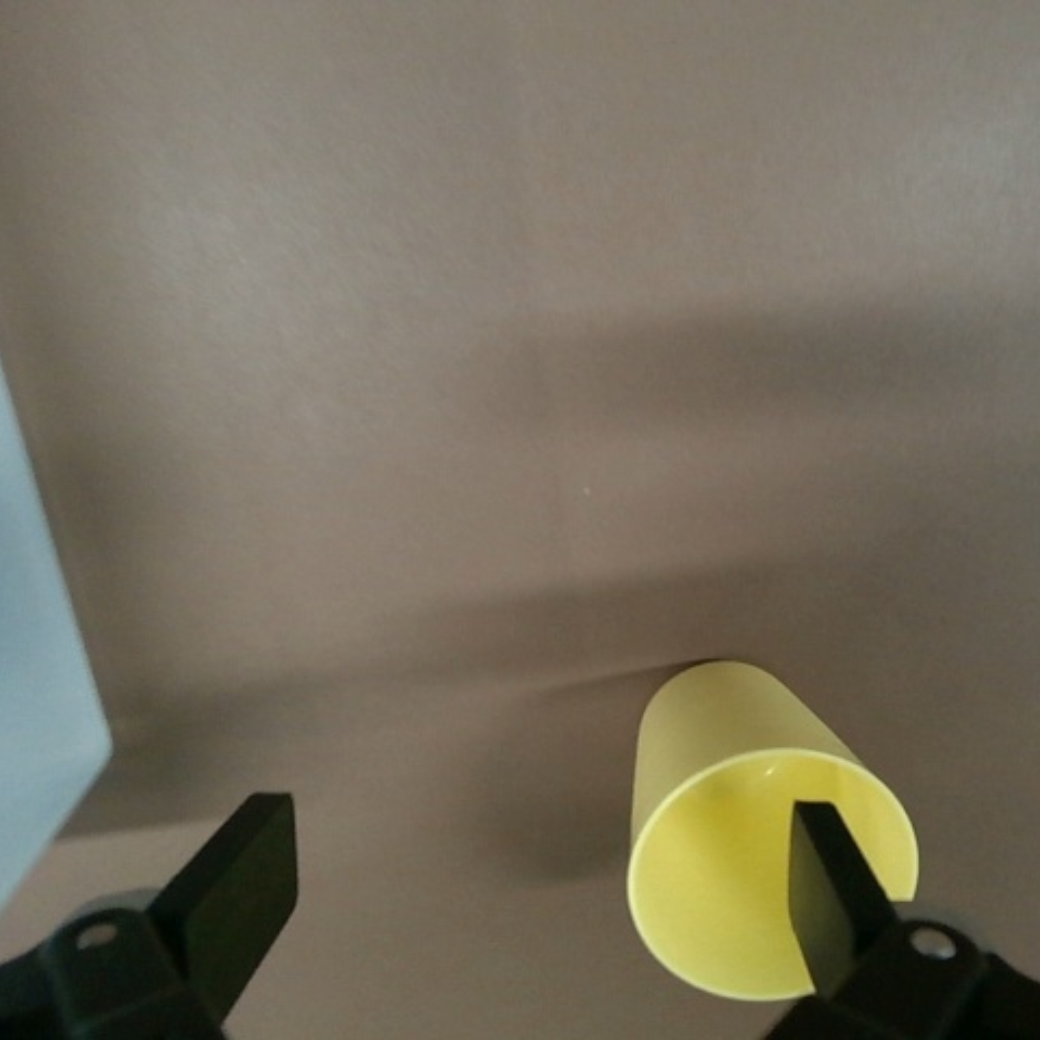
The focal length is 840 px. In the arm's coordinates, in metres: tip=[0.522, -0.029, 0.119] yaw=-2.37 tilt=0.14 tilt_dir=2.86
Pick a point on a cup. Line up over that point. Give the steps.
Cup: pixel (733, 748)
Where the gripper would land: (542, 643)
Error right in the picture ≈ 0.048 m
Error up in the picture ≈ -0.005 m
Picture right, in the arm's axes = (cos(yaw), sin(yaw)) = (cos(-2.37), sin(-2.37)) = (-0.717, -0.697)
Picture up, in the arm's axes = (-sin(yaw), cos(yaw)) = (0.697, -0.717)
Move = error right × picture right + error up × picture up = 0.048 × (-0.717, -0.697) + (-0.005) × (0.697, -0.717) = (-0.038, -0.030) m
New position = tip + move = (0.522, -0.029) + (-0.038, -0.030) = (0.484, -0.059) m
Distance to move = √((-0.038)² + (-0.030)²) = 0.048 m
Already lined up (within 0.02 m)? 0.048 ≥ 0.02, so no
